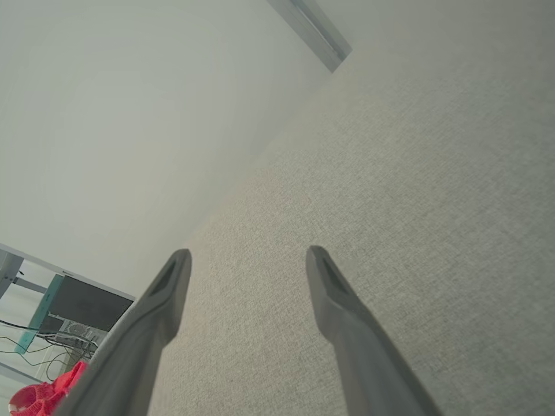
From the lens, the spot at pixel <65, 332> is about 108.1 cm away.
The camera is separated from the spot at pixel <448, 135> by 21.0 cm.
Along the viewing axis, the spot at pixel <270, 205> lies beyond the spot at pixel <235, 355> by 8.3 cm.
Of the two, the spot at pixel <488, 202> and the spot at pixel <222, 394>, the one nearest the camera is the spot at pixel <488, 202>.
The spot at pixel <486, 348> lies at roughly 14.0 cm from the camera.
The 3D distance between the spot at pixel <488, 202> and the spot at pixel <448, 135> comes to 6.3 cm.
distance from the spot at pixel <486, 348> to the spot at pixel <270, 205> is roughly 22.2 cm
